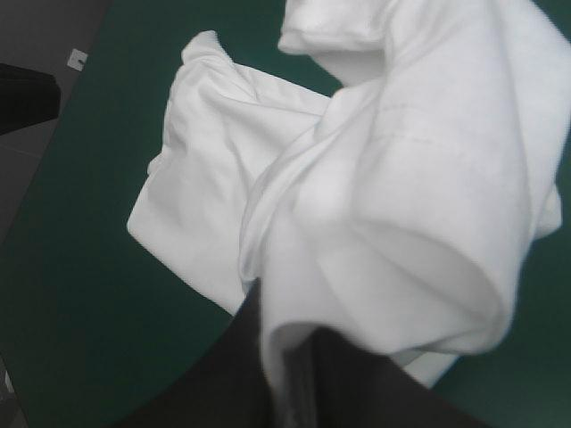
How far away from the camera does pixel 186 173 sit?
423mm

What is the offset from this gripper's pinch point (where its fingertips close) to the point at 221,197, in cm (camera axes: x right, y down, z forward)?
(-5.8, -2.8, 27.1)

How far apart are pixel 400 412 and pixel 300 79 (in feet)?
1.155

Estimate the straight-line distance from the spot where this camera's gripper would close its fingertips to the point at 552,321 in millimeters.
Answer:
185

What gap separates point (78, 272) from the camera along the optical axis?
1.746 ft

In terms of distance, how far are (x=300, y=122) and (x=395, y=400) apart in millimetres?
290

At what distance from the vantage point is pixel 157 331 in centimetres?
42.1

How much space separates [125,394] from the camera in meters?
0.425

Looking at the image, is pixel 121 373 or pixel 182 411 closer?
pixel 182 411

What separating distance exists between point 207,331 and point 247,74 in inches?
9.29

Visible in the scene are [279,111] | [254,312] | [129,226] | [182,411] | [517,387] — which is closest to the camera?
[182,411]

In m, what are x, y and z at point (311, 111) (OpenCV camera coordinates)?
(0.022, -0.066, 0.360)

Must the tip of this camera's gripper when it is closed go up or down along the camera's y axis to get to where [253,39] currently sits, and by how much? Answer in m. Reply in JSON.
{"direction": "up", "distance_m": 0.185}

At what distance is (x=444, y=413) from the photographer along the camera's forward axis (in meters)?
0.062

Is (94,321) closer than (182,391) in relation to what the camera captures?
No

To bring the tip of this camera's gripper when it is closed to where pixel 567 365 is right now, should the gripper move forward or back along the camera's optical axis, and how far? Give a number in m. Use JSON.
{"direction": "forward", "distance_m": 0.105}

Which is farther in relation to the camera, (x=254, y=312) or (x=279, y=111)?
(x=279, y=111)

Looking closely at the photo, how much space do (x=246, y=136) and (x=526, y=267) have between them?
23.3cm

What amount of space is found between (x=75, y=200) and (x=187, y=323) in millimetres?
280

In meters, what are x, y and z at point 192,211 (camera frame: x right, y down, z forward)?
(-0.087, 0.018, 0.413)

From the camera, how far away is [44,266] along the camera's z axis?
1.915 feet

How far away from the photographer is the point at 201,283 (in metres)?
0.392

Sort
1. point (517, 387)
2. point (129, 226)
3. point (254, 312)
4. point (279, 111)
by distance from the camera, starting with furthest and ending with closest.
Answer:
point (129, 226), point (279, 111), point (517, 387), point (254, 312)

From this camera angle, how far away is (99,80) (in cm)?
62.0

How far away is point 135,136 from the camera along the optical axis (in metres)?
0.531

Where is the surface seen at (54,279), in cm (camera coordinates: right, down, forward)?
(-29.0, 10.9, 55.8)

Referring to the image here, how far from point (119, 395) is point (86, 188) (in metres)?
0.261
